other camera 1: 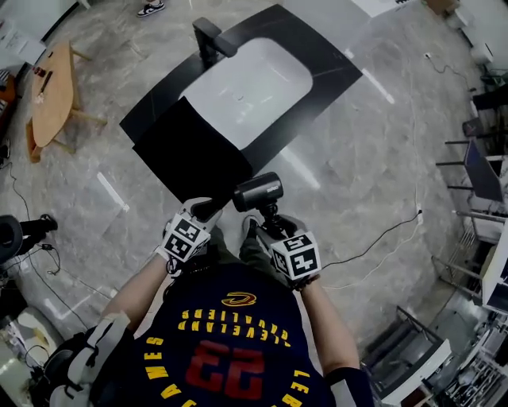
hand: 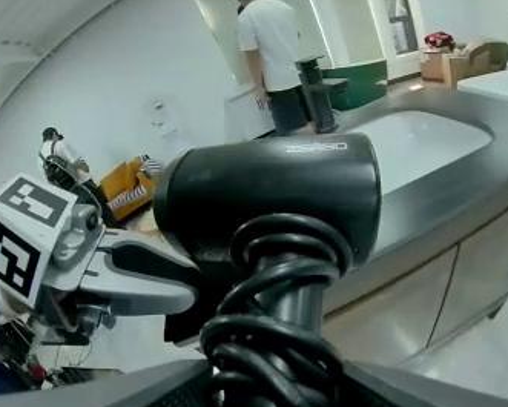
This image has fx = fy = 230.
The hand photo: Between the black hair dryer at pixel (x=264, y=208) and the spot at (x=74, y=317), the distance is 19.9 cm.
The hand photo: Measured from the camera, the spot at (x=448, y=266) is 27.8 cm away.
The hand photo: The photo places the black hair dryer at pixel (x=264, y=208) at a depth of 11.8 cm.
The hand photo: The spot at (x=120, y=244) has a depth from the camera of 21.5 cm.
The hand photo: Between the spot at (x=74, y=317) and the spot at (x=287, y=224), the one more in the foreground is the spot at (x=287, y=224).
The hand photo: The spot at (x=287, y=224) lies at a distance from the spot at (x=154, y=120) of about 361.9 cm.
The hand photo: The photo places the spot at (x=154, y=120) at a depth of 320.6 cm.
